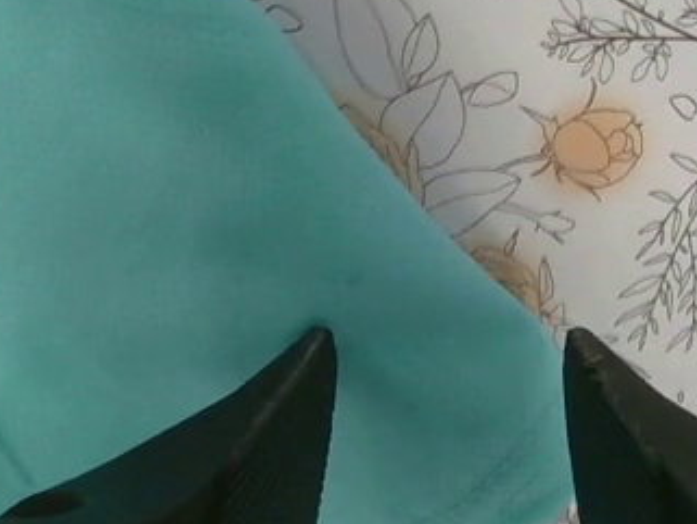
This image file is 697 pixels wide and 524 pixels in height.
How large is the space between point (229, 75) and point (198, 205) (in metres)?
0.023

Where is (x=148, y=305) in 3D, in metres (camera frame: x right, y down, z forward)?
(-0.034, 0.007, 0.154)

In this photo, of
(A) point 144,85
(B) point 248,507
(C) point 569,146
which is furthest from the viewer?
(C) point 569,146

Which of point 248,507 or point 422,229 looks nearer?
point 248,507

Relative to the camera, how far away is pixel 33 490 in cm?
16.5

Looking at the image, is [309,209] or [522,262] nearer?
[309,209]

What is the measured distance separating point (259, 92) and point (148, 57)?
0.018 metres

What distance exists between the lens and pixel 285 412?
11.0 cm

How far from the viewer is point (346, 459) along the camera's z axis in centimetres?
16.7

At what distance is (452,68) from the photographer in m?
0.153

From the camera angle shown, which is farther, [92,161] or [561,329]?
[561,329]

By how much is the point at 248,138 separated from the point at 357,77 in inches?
0.90

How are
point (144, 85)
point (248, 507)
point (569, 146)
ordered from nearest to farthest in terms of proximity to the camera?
point (248, 507) → point (144, 85) → point (569, 146)

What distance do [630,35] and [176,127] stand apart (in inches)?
3.33

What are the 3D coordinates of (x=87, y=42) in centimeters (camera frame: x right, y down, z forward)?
(-4.0, -3.4, 13.6)

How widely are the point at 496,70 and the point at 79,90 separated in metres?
0.071

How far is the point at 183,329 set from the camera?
0.156 metres

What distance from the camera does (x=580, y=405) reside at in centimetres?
12.7

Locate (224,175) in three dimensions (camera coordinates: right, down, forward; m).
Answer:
(-0.020, -0.015, 0.146)

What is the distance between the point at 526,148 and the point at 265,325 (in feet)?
0.193

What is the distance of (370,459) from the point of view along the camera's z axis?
167mm

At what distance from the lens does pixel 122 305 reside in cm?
15.3

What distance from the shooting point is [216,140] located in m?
0.143
